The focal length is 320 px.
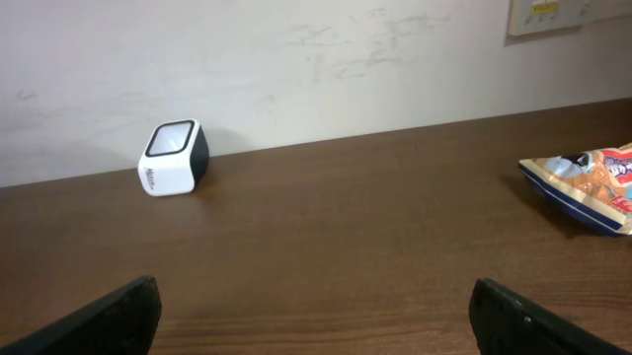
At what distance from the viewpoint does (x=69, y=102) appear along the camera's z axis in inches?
23.75

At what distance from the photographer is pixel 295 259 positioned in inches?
14.01

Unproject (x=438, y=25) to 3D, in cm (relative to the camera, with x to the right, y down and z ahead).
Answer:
(21.4, -25.8, 54.1)

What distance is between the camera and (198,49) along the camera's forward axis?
0.559 meters

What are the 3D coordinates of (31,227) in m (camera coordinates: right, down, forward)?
(-0.462, 0.084, 0.520)

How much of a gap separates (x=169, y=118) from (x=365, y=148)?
38.1cm

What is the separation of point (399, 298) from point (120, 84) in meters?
0.596

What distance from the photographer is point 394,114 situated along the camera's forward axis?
616mm

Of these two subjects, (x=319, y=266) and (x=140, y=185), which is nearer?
(x=319, y=266)

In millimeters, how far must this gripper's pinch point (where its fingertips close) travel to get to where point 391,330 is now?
204

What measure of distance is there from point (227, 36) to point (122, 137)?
0.298 meters

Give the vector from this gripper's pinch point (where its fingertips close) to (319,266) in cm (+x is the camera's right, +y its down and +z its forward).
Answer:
(0.7, 6.1, 24.6)

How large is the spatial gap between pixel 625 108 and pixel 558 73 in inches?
4.83

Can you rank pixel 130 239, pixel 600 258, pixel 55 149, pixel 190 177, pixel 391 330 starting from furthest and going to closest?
1. pixel 55 149
2. pixel 190 177
3. pixel 130 239
4. pixel 600 258
5. pixel 391 330

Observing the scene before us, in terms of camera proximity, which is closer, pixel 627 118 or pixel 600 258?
pixel 600 258

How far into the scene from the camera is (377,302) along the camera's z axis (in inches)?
11.41

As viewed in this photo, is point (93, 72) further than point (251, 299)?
Yes

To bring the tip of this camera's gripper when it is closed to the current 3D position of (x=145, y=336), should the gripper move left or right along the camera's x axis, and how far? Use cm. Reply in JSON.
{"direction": "left", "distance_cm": 4.6}

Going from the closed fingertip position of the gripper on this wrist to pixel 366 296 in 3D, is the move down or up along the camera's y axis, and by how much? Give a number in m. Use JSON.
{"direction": "down", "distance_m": 0.077}

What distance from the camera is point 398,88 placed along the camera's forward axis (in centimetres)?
59.2

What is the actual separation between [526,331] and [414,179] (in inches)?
15.78

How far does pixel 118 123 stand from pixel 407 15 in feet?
1.874

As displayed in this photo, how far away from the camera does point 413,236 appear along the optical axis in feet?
1.173

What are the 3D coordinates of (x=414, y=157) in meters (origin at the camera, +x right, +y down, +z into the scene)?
(0.164, -0.031, 0.518)

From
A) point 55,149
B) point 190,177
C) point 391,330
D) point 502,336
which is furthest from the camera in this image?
point 55,149

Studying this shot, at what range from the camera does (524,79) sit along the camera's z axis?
0.585m

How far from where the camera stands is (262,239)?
15.64 inches
